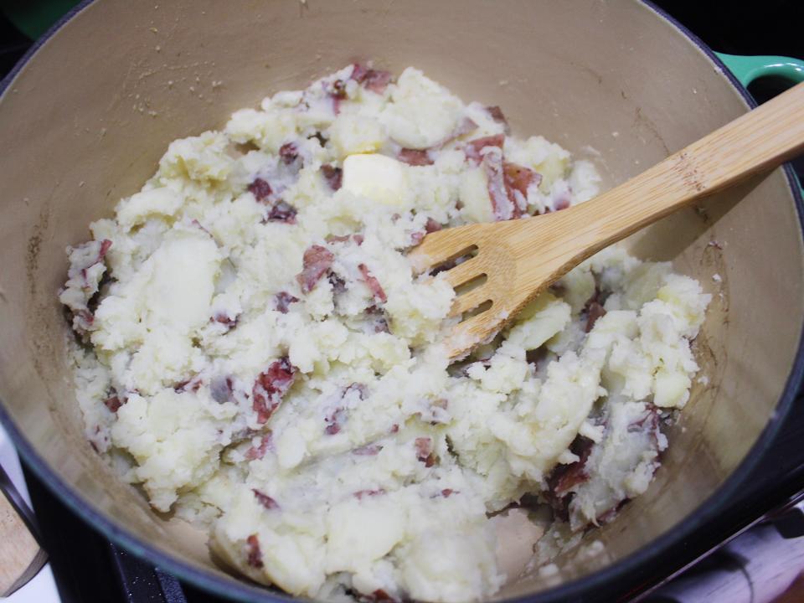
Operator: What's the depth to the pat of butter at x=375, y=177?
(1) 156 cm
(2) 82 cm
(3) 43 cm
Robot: 3
